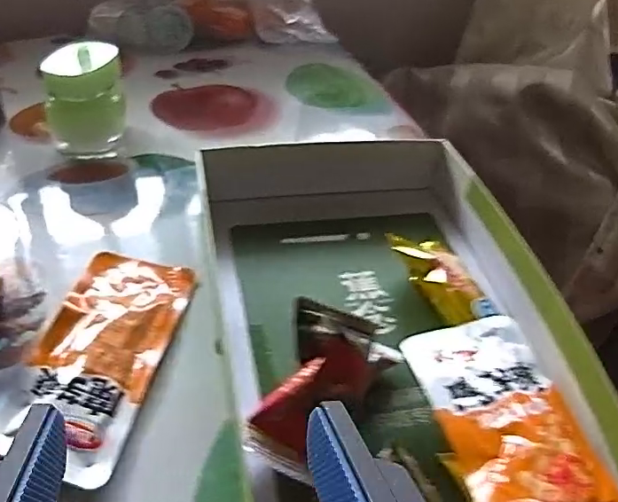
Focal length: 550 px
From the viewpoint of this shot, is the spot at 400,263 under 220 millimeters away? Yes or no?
no
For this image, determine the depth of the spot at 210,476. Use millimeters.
186 millimeters
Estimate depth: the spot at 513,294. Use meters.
0.256 meters
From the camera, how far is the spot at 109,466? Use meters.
0.178 meters
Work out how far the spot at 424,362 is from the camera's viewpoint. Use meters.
0.205 meters
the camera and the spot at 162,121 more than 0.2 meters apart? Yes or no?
yes
